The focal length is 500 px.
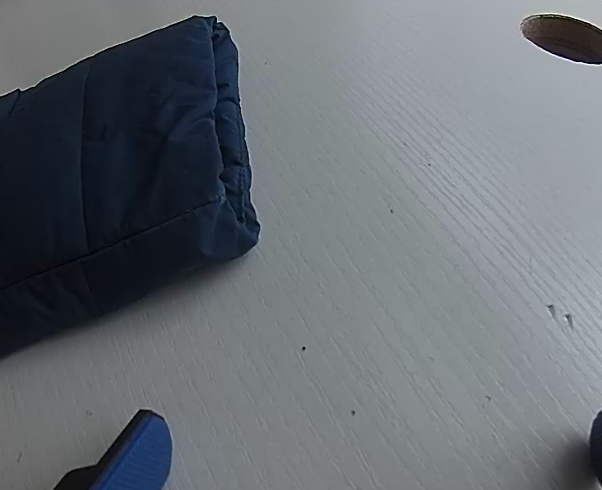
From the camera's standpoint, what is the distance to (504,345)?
121 millimetres

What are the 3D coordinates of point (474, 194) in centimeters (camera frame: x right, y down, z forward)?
(5.5, -1.7, 15.5)

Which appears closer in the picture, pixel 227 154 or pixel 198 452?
pixel 198 452

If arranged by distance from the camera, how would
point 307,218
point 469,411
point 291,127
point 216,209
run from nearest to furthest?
point 469,411 < point 216,209 < point 307,218 < point 291,127

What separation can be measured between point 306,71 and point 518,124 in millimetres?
94

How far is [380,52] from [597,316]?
5.99 inches

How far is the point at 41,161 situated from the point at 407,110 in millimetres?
136

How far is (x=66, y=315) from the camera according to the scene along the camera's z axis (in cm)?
14.0

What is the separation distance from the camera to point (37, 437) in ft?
0.41

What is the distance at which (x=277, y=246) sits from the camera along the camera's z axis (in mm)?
153

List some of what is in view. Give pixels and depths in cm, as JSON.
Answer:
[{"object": "white worktop", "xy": [464, 243], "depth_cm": 14.4}]

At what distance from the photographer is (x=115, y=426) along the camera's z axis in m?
0.12

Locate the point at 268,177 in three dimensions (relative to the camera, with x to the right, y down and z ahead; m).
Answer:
(-0.012, -0.023, 0.174)

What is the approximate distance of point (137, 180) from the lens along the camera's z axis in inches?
5.54

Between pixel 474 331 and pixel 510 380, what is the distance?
0.055 ft

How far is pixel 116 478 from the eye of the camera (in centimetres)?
8.5

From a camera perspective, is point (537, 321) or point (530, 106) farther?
point (530, 106)

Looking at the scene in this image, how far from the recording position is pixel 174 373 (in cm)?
13.1
